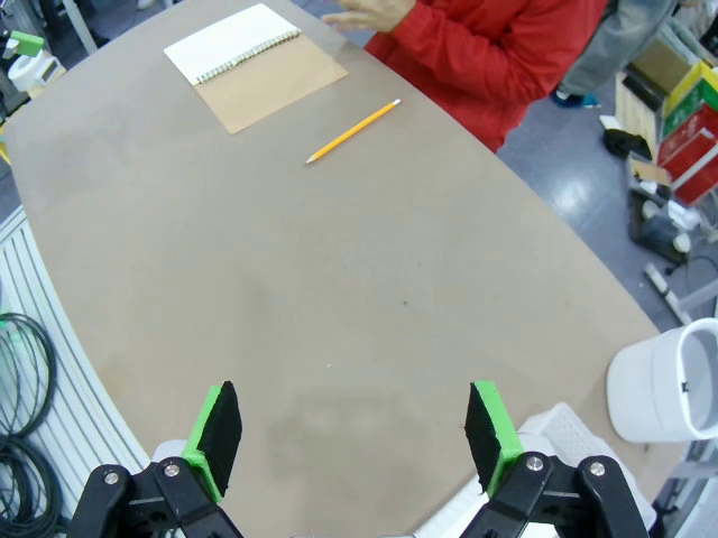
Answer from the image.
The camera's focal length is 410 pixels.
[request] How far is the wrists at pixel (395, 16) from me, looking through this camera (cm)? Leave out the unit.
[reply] 51.7
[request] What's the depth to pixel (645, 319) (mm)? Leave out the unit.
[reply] 479
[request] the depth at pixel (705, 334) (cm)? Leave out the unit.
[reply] 35.3
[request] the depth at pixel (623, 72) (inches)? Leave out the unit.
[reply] 77.1
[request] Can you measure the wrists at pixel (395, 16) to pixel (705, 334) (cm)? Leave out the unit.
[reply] 60.3
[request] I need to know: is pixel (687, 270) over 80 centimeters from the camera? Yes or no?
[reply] Yes.
